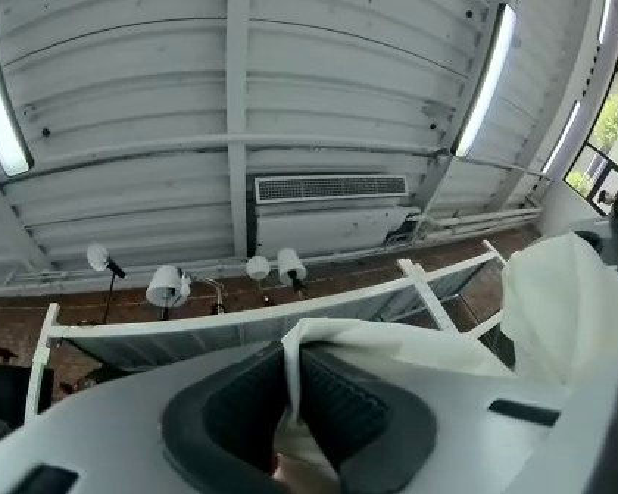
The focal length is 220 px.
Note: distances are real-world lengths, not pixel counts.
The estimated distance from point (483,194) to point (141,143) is 13ft.
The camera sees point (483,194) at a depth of 9ft.
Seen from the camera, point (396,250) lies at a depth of 7ft.
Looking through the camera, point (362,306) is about 4ft away.
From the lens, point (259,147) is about 5ft away.
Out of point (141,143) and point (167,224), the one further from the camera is point (167,224).
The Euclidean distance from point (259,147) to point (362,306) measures 4ft.
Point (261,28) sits 3ft from the camera.
